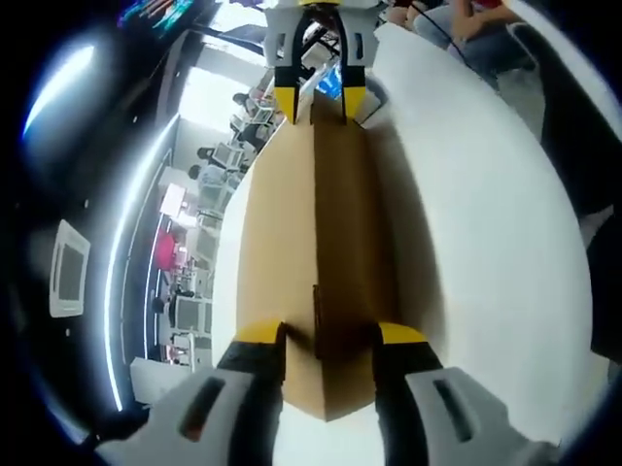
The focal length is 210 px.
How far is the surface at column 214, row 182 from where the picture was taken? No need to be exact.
~2.68 m
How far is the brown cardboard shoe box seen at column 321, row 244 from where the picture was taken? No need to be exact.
~0.13 m
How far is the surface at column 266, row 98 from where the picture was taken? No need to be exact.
~3.28 m
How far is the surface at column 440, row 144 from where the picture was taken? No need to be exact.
~0.16 m
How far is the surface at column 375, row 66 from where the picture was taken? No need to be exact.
~0.28 m
